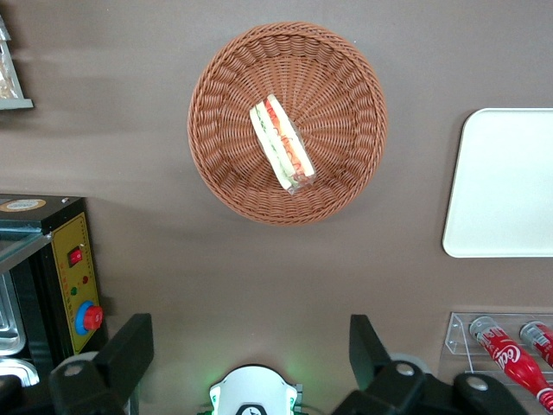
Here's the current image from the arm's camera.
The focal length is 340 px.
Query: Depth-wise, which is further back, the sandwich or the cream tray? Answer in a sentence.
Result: The cream tray lies farther out.
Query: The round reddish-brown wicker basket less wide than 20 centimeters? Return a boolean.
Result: false
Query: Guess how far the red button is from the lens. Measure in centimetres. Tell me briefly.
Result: About 55.0 centimeters from the camera.
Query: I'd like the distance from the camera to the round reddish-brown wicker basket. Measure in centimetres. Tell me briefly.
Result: Approximately 53.6 centimeters.
